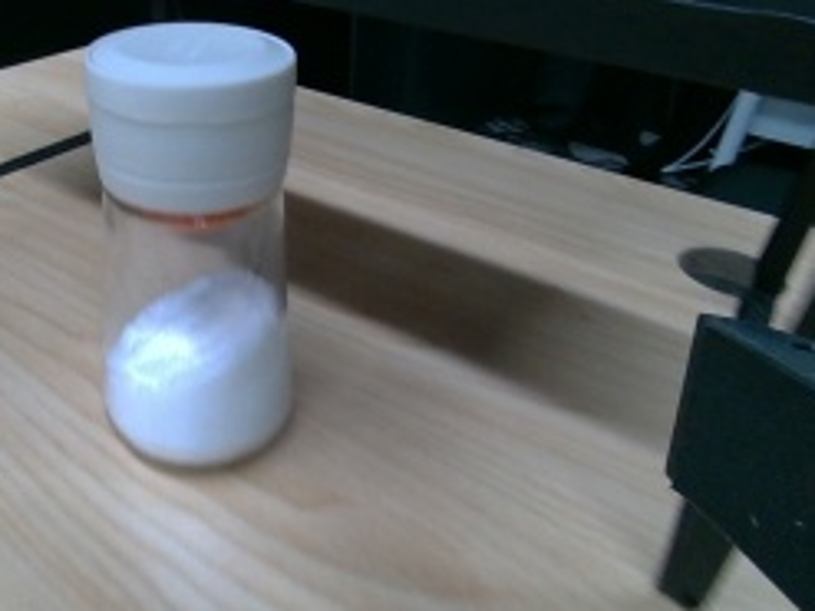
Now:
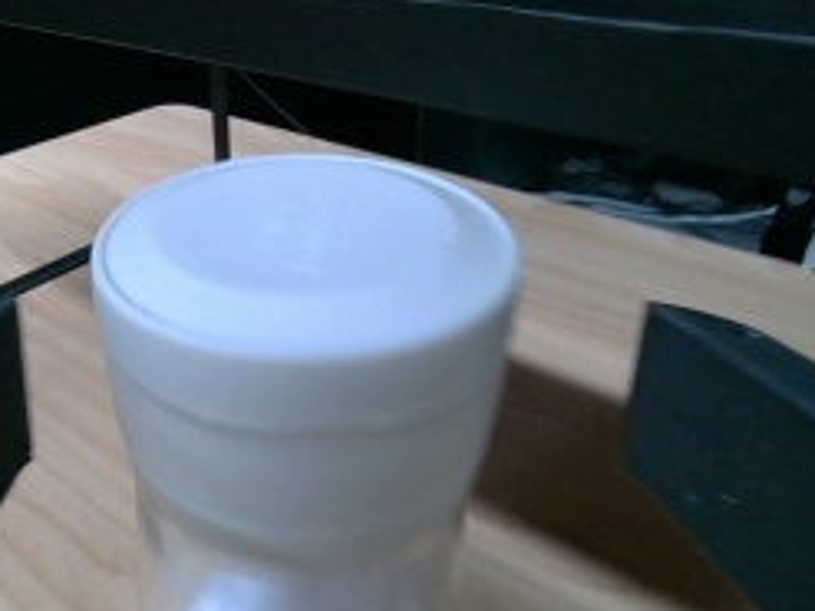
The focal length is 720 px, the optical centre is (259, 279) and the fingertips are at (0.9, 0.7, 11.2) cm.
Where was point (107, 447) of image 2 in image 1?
[71, 273]
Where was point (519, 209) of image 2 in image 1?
[402, 127]
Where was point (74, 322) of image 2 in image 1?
[41, 197]
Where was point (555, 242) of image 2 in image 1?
[423, 151]
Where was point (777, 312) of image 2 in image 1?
[573, 198]
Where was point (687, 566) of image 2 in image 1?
[465, 334]
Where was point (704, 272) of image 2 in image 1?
[530, 172]
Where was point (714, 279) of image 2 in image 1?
[536, 176]
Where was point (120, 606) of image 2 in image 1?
[85, 355]
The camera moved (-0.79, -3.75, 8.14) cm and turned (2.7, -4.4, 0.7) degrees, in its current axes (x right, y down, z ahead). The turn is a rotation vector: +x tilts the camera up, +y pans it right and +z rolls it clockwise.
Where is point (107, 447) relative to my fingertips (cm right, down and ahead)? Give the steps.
In image 1: (71, 273)
Lens distortion: small
Without the rotation = (71, 273) rotated by (-2.7, 4.4, -0.7) degrees = (129, 309)
Disparity in y = 309 - 447 = -138 px
Pixels from centre = 309 - 279 = 30 px
Depth = (focal length * move down - pixels from centre * move ahead) / disparity = (720 * (-3.75) - 30 * 8.14) / (-138) = (-2700 - 244.2) / (-138) = -2944.2 / (-138) = 21.3 cm
Right of the camera = (x - centre x) * depth / focal length = (107 - 259) * 21.3 / 720 = -4.5 cm
Down from the camera = (y - centre y) * depth / focal length = (447 - 279) * 21.3 / 720 = 5.0 cm
Offset = (right, down, depth) - fingertips = (-4.5, 5.0, 21.3) - (0.9, 0.7, 11.2) = (-5.4, 4.3, 10.1) cm
Would the fingertips close on that exact spot? no
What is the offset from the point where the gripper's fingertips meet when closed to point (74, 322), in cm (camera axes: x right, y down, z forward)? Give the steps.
In image 1: (41, 197)
Lens distortion: small
Without the rotation = (41, 197) rotated by (-2.7, 4.4, -0.7) degrees = (100, 235)
Disparity in y = 235 - 322 = -87 px
Pixels from centre = 235 - 279 = -44 px
Depth = (focal length * move down - pixels from centre * move ahead) / disparity = (720 * (-3.75) - (-44) * 8.14) / (-87) = (-2700 - (-358.16)) / (-87) = -2341.84 / (-87) = 26.9 cm
Right of the camera = (x - centre x) * depth / focal length = (74 - 259) * 26.9 / 720 = -6.9 cm
Down from the camera = (y - centre y) * depth / focal length = (322 - 279) * 26.9 / 720 = 1.6 cm
Offset = (right, down, depth) - fingertips = (-6.9, 1.6, 26.9) - (0.9, 0.7, 11.2) = (-7.8, 0.9, 15.7) cm
Would the fingertips close on that exact spot? no
